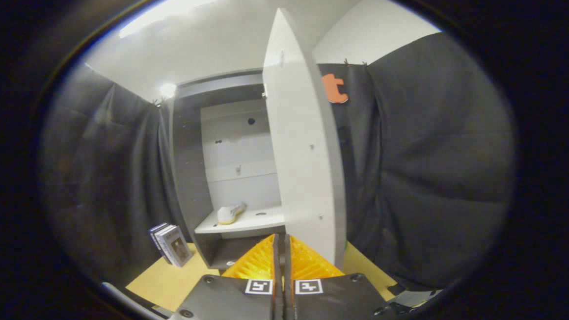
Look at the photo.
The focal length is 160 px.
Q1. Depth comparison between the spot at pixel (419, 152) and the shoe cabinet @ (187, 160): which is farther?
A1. the spot at pixel (419, 152)

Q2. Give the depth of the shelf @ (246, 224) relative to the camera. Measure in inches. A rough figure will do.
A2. 19 in

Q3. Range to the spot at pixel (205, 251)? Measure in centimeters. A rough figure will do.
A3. 45 cm

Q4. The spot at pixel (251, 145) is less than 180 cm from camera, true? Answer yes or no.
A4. yes

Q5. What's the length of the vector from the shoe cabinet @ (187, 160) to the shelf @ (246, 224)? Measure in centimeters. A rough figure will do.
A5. 35 cm

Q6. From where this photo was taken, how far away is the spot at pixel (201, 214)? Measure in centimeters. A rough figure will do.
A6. 55 cm

